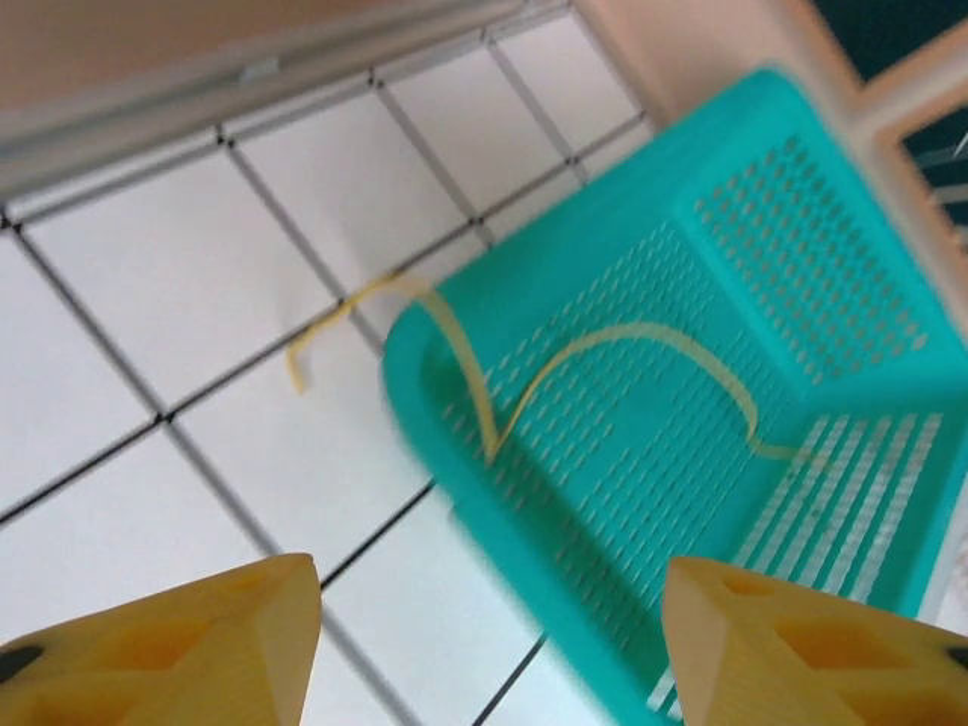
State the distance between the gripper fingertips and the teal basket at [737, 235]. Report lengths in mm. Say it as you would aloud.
four hundred three millimetres

